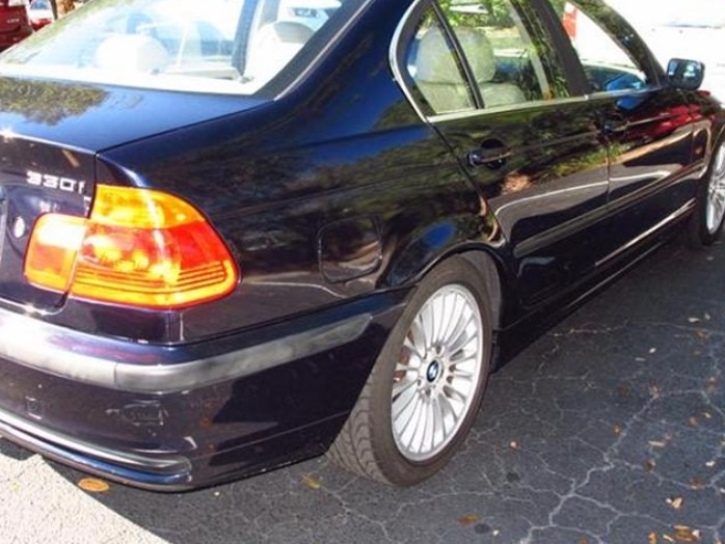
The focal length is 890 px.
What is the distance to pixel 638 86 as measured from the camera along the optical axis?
420 cm

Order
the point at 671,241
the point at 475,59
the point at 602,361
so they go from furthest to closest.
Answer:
1. the point at 671,241
2. the point at 602,361
3. the point at 475,59

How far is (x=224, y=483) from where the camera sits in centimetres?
234

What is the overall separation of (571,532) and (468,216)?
1.00 meters

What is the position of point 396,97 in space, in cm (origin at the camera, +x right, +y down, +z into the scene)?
(10, -53, 268)

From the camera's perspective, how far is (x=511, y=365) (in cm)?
383

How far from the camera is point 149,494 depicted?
2865 mm

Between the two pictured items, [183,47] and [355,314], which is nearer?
[355,314]

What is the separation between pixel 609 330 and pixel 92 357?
2.74 metres

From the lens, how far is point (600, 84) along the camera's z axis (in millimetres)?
3963

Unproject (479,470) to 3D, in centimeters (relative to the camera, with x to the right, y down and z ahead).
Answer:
(39, 67, 304)

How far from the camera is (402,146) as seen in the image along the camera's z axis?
2.63m

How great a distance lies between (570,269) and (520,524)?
3.88 ft

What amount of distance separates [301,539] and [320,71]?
1.37 meters

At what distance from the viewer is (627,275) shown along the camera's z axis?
484cm

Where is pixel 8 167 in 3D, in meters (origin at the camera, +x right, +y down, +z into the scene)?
(-0.89, -0.26, 2.18)

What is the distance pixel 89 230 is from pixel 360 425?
1.00 metres

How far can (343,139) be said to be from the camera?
2.47m

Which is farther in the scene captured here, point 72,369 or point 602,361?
point 602,361

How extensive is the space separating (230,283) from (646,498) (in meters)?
1.59

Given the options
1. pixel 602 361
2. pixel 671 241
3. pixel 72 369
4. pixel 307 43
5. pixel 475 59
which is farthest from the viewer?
pixel 671 241

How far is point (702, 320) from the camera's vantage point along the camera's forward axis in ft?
14.2

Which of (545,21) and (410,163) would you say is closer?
(410,163)
